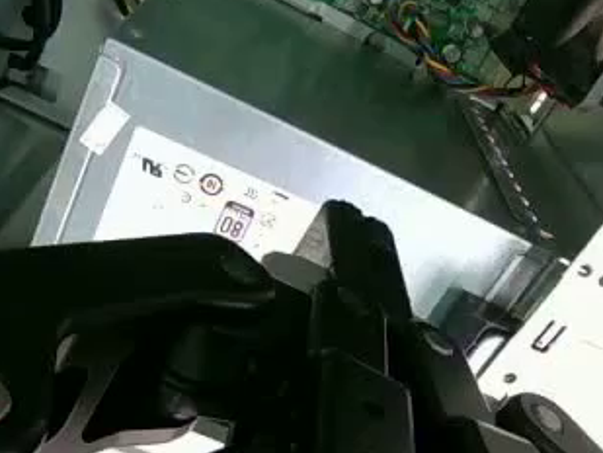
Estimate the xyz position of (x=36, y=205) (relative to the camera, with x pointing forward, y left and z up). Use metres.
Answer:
(0.303, 0.104, 0.008)

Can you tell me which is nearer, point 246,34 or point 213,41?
point 213,41

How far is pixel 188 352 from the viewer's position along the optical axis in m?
0.11

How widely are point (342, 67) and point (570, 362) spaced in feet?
0.78

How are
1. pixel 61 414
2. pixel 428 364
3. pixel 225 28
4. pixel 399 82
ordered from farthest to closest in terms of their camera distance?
pixel 399 82 → pixel 225 28 → pixel 428 364 → pixel 61 414

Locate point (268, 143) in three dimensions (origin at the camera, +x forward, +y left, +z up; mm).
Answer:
(214, 9, 22)

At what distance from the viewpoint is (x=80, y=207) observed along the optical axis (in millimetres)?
223

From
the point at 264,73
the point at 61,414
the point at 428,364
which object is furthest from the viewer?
the point at 264,73

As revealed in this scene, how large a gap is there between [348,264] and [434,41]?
22.4 cm

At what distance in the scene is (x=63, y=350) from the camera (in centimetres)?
8.9

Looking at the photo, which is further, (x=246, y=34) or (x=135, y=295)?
(x=246, y=34)

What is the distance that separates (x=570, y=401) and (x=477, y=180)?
24.8 cm

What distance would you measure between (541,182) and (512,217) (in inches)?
1.88

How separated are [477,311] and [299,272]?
0.11 meters

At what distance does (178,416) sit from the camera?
0.352 ft

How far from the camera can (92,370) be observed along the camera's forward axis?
9.8cm

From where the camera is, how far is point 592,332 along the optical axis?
42.6 centimetres

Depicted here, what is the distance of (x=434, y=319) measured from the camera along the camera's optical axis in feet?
0.78

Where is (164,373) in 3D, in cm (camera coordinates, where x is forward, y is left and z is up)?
(10.7, 1.9, -2.1)

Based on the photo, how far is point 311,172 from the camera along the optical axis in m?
0.22

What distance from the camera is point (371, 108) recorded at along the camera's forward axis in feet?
0.88

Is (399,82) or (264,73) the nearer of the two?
(264,73)

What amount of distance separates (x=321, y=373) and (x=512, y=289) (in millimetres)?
148
